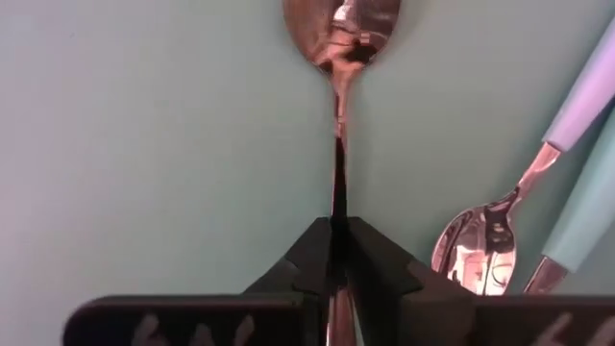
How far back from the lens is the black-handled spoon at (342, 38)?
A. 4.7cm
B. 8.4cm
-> B. 8.4cm
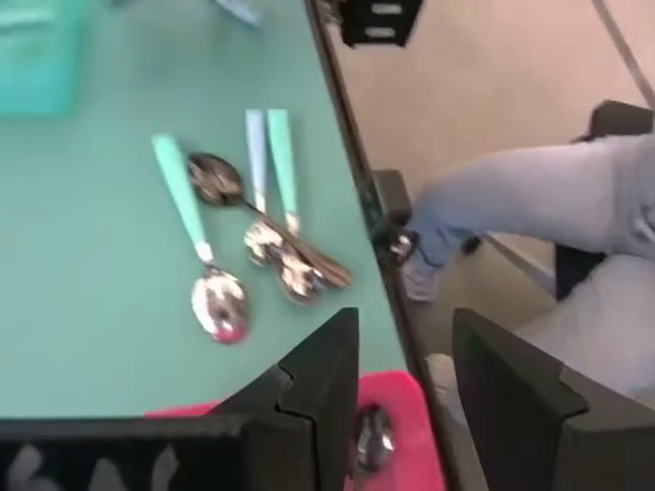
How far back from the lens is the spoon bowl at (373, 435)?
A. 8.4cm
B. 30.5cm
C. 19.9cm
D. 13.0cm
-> B. 30.5cm
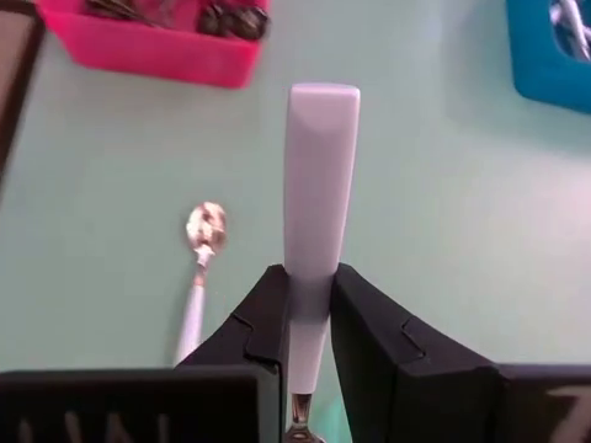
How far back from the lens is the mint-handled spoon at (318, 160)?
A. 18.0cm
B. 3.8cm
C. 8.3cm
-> C. 8.3cm
